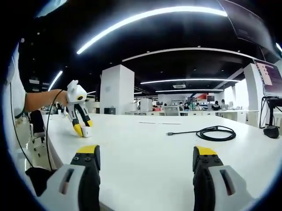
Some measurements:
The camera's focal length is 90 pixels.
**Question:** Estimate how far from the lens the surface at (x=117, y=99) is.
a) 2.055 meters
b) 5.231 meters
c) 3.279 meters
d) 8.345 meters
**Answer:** c

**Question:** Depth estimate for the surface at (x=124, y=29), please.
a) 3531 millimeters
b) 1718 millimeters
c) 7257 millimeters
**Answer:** b

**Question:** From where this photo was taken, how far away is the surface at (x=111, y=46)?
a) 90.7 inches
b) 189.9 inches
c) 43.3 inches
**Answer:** a

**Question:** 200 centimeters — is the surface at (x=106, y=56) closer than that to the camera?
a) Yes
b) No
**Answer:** b

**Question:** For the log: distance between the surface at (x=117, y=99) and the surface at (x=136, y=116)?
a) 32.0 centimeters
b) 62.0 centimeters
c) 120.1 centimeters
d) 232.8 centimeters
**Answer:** d

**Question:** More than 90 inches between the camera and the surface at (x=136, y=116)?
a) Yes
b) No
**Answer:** b

